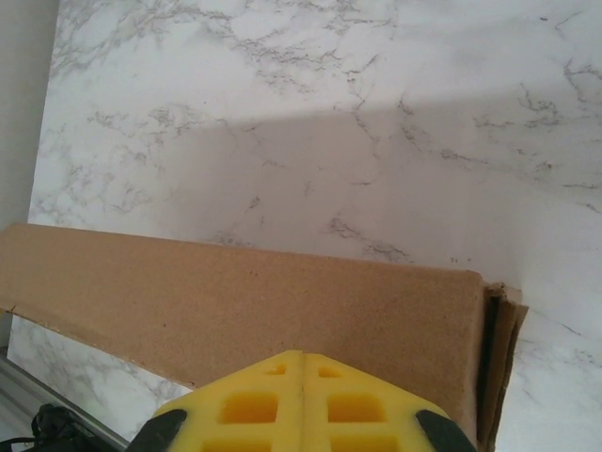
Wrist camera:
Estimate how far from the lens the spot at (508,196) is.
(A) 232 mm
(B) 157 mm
A
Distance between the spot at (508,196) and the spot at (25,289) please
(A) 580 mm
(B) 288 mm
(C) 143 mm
B
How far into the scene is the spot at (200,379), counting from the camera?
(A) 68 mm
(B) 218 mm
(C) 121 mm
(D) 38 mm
C
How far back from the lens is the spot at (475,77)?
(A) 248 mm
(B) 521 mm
A
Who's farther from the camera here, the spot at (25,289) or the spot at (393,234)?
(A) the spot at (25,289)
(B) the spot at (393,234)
B
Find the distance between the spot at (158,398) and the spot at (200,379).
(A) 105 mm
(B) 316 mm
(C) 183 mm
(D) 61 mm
B
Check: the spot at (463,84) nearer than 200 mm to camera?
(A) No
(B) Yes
A
